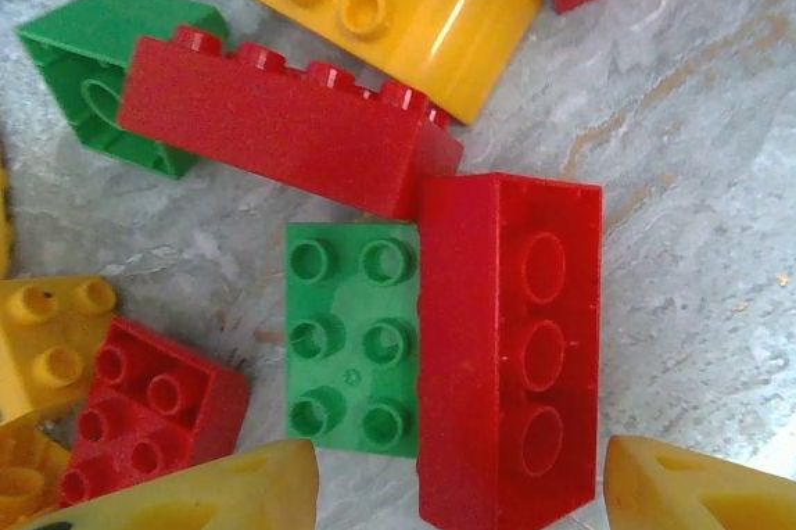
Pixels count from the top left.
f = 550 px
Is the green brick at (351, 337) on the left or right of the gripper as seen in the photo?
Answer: That's left.
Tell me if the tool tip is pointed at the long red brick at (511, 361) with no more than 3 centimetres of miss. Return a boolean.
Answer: True
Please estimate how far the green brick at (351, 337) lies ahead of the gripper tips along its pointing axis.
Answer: About 1.0 inches.
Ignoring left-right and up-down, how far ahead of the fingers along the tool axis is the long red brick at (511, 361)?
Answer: Something like 0.4 inches.
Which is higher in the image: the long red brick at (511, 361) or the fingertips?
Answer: In the image, the long red brick at (511, 361) appears higher than the fingertips.
